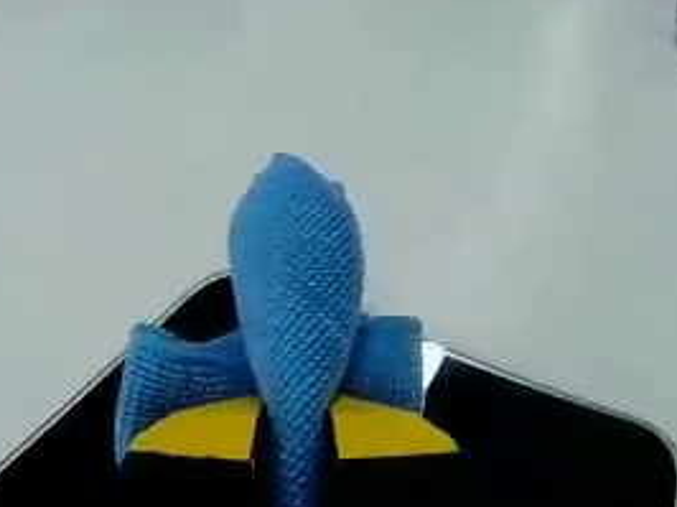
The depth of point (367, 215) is 21 centimeters.
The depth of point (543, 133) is 28 centimeters.
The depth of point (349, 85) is 30 centimeters.
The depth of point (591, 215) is 23 centimeters.
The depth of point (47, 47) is 32 centimeters.
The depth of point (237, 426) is 10 centimeters.
